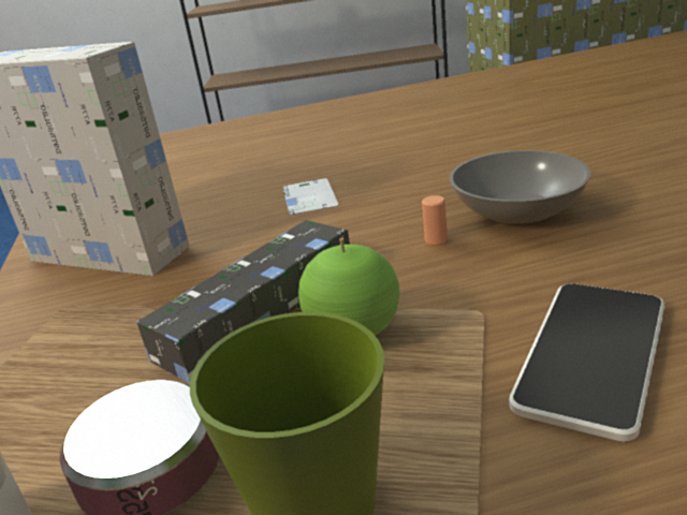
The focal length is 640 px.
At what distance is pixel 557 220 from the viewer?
0.592 m

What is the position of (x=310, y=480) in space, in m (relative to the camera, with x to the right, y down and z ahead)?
(-0.014, 0.096, 0.274)

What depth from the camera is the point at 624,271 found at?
1.645ft

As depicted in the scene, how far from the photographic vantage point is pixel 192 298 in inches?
18.54

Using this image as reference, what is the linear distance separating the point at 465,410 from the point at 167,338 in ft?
0.661

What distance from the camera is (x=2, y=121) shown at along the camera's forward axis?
575 mm

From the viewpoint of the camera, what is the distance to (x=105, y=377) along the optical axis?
1.514 feet

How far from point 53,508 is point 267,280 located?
0.206 meters

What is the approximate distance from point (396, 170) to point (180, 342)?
407 millimetres

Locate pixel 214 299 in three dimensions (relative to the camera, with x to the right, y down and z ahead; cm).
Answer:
(-9.5, 3.1, 46.5)

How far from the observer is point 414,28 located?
2757mm

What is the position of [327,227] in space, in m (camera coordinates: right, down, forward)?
(-0.014, -0.025, 0.549)

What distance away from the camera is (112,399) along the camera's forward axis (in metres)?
0.381

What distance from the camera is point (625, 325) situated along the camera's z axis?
0.428m

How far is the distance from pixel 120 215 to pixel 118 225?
1.3cm

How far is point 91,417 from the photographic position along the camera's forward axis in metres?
0.368

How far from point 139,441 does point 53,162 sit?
1.092ft
